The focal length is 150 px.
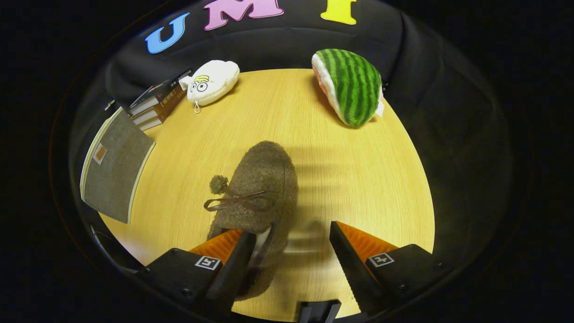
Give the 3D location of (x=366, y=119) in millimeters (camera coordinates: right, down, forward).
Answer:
(160, -99, 268)

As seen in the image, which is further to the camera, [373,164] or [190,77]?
[190,77]

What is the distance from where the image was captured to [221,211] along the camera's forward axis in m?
0.14

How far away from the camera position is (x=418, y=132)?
49.2 cm

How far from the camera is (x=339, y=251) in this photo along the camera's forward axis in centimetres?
10.0

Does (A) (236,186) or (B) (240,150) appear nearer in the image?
(A) (236,186)

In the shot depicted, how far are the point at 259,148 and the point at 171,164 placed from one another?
240mm

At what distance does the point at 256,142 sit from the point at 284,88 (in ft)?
0.79

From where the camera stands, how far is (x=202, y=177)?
25.0 cm

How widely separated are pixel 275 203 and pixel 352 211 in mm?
119

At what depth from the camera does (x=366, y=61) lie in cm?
23.8

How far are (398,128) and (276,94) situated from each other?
328mm

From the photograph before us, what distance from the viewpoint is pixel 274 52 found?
53.5 centimetres

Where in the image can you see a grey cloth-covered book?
(113, 166)

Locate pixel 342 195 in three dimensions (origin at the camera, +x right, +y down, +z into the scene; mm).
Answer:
(82, 58, 209)

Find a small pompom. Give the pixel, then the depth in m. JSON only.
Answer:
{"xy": [219, 185], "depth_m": 0.155}

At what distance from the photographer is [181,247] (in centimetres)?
17.1

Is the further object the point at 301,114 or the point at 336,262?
the point at 301,114

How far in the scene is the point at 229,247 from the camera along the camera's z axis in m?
0.09
